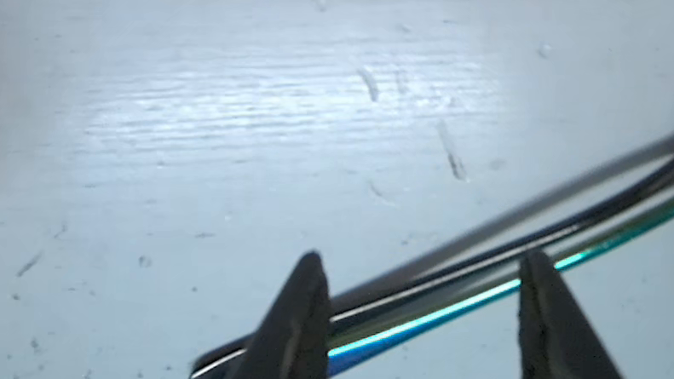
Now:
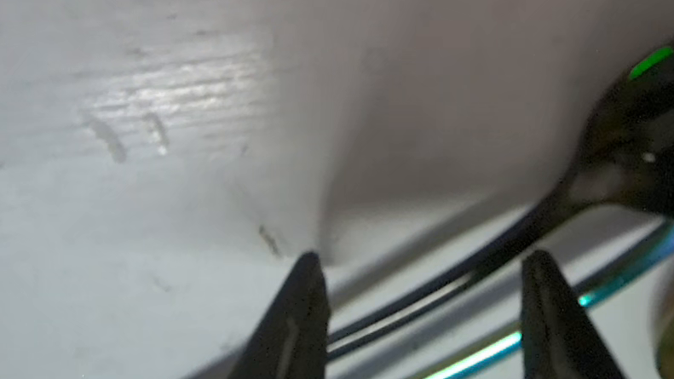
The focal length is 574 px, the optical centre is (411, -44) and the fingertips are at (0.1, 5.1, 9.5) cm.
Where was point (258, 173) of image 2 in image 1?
[458, 118]
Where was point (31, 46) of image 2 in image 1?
[343, 19]
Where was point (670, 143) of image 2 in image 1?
out of view
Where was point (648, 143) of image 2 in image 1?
out of view
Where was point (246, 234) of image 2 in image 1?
[440, 162]
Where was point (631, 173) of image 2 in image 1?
out of view
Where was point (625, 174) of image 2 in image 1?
out of view
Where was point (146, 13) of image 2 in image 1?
[416, 5]
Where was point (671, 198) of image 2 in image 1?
out of view
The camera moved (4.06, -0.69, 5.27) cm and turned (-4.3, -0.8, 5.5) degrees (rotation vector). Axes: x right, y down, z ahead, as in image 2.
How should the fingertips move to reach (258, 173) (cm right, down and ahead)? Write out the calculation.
In image 1: (458, 118)
Lens distortion: small
With the camera's turn undone = (458, 118) rotated by (4.3, 0.8, -5.5) degrees = (478, 67)
Shift in x = 478 - 258 = 220 px
Pixels from centre = 478 - 411 = 67 px
Depth = (focal length * move right - pixels from centre * move ahead) / shift = (574 * 4.06 - 67 * 5.27) / 220 = (2330.44 - 353.09) / 220 = 1977.35 / 220 = 9.0 cm
Right of the camera ~ -2.4 cm
Down from the camera ~ 3.2 cm
Offset = (right, down, depth) - fingertips = (-2.4, 3.2, 9.0) - (0.1, 5.1, 9.5) = (-2.5, -1.9, -0.5) cm
Is that point where the fingertips would close? no
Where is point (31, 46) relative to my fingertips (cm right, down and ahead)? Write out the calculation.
In image 1: (343, 19)
Lens distortion: small
With the camera's turn undone = (343, 19) rotated by (4.3, 0.8, -5.5) degrees = (356, -19)
Shift in x = 356 - 31 = 325 px
Pixels from centre = 356 - 411 = -55 px
Depth = (focal length * move right - pixels from centre * move ahead) / shift = (574 * 4.06 - (-55) * 5.27) / 325 = (2330.44 - (-289.85)) / 325 = 2620.29 / 325 = 8.1 cm
Right of the camera = (x - centre x) * depth / focal length = (31 - 411) * 8.1 / 574 = -5.4 cm
Down from the camera = (y - centre y) * depth / focal length = (46 - (-44)) * 8.1 / 574 = 1.3 cm
Offset = (right, down, depth) - fingertips = (-5.4, 1.3, 8.1) - (0.1, 5.1, 9.5) = (-5.5, -3.8, -1.4) cm
Is that point where the fingertips would close? no
